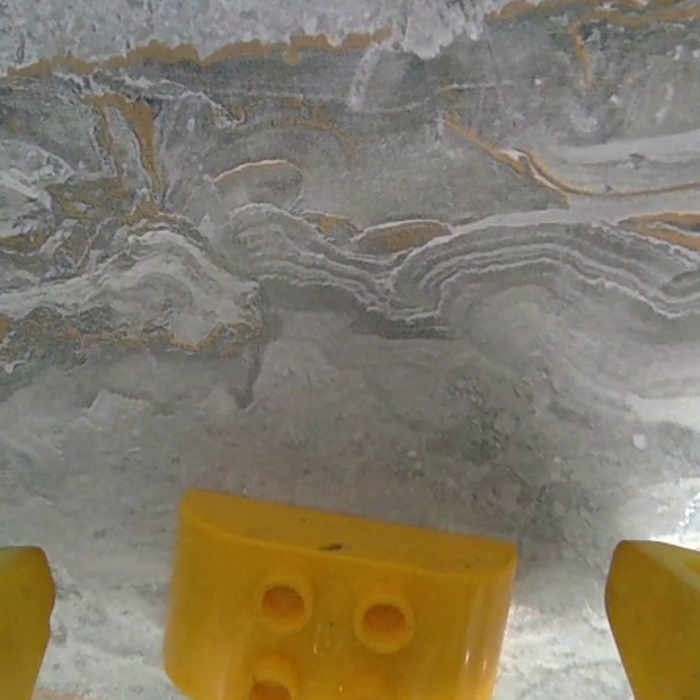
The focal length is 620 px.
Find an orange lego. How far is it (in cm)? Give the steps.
Pixel: (314, 617)
Opposite edges: (172, 595), (500, 651)
Size in the image = √((500 - 172)² + (651 - 595)²) = 333 px
Physical size ≈ 5.8 cm
Distance = focal length × physical size / size in the image = 620 × 5.8 / 333 = 10.8 cm
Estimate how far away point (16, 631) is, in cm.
8.4
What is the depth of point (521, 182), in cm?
10.9
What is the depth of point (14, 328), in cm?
12.1
